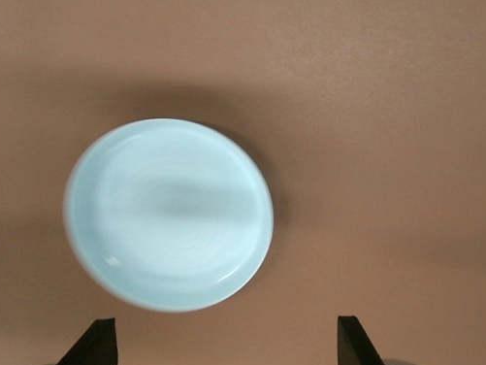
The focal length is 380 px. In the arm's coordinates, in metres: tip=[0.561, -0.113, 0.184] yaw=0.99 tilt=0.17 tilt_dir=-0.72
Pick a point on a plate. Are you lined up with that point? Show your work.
Plate: at (168, 207)
Where the gripper would land: (242, 198)
Offset right in the image ≈ -0.067 m
Offset up in the image ≈ -0.008 m
Image right, in the arm's axes = (cos(yaw), sin(yaw)) = (cos(0.99), sin(0.99)) = (0.549, 0.836)
Image up, in the arm's axes = (-sin(yaw), cos(yaw)) = (-0.836, 0.549)
Move = offset right × image right + offset up × image up = -0.067 × (0.549, 0.836) + (-0.008) × (-0.836, 0.549) = (-0.030, -0.060) m
Target = tip + move = (0.561, -0.113) + (-0.030, -0.060) = (0.531, -0.173) m
Length of the move = √((-0.030)² + (-0.060)²) = 0.067 m
Lined up (within 0.02 m)? 0.067 ≥ 0.02, so no
